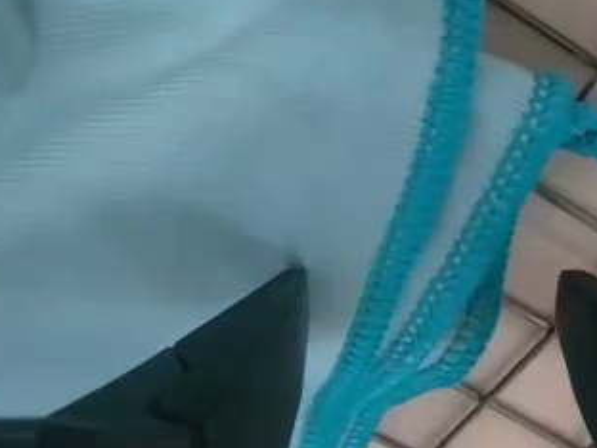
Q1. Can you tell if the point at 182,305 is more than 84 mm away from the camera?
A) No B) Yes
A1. B) Yes

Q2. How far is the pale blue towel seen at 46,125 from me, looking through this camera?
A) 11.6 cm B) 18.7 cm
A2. A) 11.6 cm

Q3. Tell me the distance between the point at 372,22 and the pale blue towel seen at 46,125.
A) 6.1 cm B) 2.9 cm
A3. A) 6.1 cm

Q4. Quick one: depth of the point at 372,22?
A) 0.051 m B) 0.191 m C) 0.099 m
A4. C) 0.099 m

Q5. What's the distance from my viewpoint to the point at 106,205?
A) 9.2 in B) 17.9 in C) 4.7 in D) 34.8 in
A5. C) 4.7 in

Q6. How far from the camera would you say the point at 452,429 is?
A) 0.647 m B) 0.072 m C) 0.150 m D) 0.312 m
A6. C) 0.150 m

